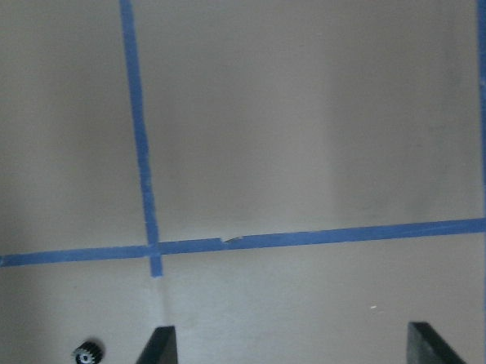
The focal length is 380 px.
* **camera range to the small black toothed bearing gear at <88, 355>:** 33.1 centimetres
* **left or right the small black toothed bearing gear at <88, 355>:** left
